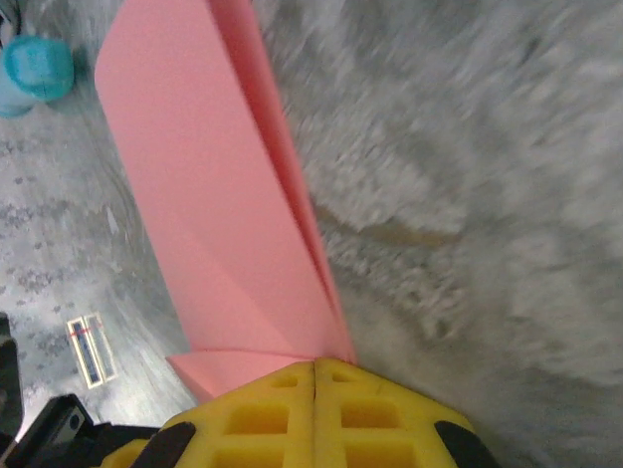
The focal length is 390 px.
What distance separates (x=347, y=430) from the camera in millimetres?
61

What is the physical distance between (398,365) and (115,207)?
195mm

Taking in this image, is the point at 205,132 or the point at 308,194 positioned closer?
the point at 308,194

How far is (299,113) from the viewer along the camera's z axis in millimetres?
80

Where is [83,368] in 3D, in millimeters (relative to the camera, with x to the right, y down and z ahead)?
(-286, 169, 482)

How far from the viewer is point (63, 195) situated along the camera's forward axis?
14.37 inches

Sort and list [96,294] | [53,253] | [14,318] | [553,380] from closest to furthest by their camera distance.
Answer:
1. [553,380]
2. [96,294]
3. [53,253]
4. [14,318]

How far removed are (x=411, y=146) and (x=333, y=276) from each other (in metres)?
0.03

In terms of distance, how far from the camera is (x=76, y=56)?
0.673 feet

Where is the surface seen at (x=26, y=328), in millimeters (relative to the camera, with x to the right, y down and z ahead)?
(-483, 159, 651)

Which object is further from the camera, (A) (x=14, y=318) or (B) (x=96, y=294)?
(A) (x=14, y=318)

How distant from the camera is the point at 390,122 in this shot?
0.06 m

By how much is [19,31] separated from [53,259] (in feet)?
1.35

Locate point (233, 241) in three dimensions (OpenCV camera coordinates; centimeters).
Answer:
(-2.2, 0.2, 11.0)

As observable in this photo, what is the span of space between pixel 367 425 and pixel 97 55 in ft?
0.63

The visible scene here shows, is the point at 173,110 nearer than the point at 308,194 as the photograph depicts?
No

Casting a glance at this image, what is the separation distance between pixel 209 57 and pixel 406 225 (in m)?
0.06

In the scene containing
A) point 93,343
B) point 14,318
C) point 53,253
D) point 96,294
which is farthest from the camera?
point 14,318

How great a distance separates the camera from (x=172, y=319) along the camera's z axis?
0.19 metres

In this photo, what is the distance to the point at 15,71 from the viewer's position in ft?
0.64

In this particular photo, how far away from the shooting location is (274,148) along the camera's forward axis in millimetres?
86

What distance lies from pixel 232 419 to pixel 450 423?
0.04 metres

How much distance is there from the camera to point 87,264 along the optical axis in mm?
355
